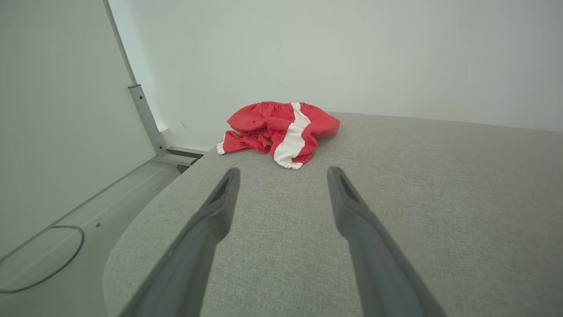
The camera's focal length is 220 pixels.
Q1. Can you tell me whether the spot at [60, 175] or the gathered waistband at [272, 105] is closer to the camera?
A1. the gathered waistband at [272, 105]

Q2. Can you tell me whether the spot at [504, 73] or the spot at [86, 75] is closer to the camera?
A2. the spot at [504, 73]

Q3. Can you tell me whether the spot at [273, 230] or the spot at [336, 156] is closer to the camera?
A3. the spot at [273, 230]

